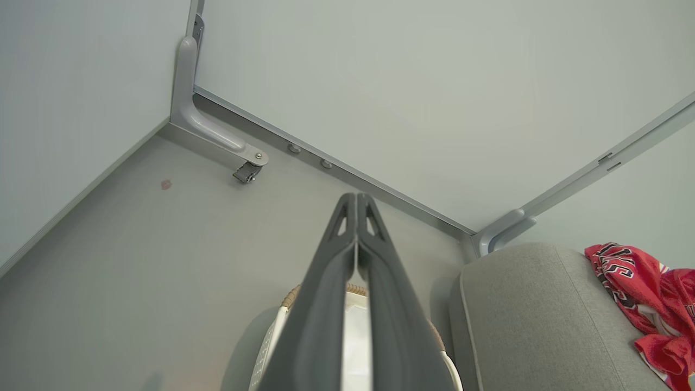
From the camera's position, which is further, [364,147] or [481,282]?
[364,147]

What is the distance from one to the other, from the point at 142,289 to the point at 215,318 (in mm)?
121

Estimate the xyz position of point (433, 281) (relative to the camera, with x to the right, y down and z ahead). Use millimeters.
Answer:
(242, 269, 745)

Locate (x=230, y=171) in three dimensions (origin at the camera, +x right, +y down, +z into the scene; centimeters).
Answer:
(-27.8, -3.7, 61.7)

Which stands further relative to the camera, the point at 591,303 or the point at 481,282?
the point at 481,282

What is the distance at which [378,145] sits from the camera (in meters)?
0.684

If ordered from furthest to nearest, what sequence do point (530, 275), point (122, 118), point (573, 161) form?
point (573, 161) > point (530, 275) > point (122, 118)

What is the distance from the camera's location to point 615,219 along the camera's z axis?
78.2 cm

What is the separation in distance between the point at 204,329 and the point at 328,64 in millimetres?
542

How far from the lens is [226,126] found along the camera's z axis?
0.692 metres

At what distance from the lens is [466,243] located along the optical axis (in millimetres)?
920

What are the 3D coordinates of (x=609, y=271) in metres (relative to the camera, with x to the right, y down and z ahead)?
(0.451, 0.147, 0.435)

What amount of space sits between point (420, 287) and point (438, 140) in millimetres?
392

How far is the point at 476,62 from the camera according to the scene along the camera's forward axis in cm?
52.5

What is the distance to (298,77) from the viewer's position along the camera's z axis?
57.8 centimetres

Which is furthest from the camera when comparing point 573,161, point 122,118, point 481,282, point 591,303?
point 573,161

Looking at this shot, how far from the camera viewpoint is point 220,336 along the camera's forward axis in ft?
1.365

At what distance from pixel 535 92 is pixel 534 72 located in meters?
0.046

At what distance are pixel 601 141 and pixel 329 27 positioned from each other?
2.272 feet

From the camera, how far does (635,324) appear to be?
409mm

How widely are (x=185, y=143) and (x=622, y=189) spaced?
1.153m

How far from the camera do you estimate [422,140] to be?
663 mm

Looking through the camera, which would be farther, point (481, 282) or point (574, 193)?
point (574, 193)
